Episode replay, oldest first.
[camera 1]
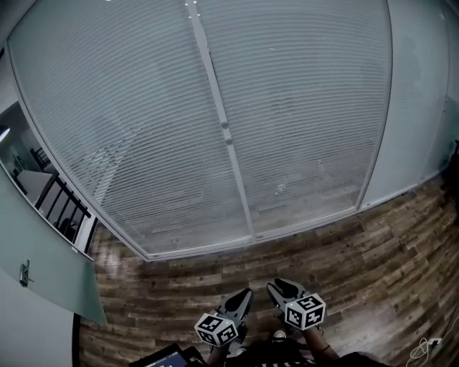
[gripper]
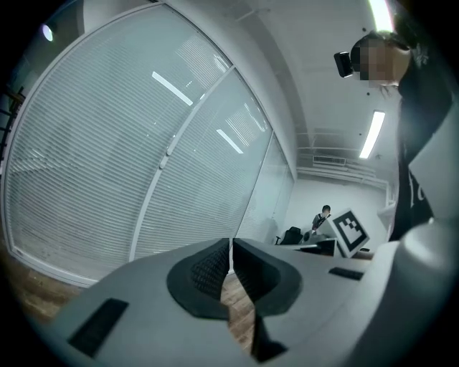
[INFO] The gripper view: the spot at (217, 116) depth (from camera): 93.6 cm
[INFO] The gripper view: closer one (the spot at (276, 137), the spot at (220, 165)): the spot at (220, 165)
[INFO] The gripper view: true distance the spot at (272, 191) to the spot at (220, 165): 142.3 cm
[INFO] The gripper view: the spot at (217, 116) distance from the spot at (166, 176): 71.9 cm
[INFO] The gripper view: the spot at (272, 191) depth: 208.4 cm
